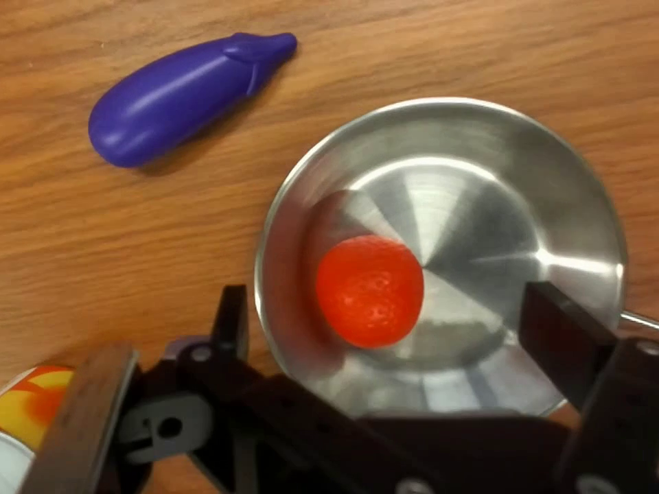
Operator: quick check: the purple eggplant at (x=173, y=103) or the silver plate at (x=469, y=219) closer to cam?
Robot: purple eggplant
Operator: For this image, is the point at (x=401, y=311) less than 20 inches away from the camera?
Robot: yes
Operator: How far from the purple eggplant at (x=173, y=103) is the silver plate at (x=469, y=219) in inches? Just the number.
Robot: 5.2
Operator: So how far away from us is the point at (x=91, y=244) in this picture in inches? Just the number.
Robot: 8.9
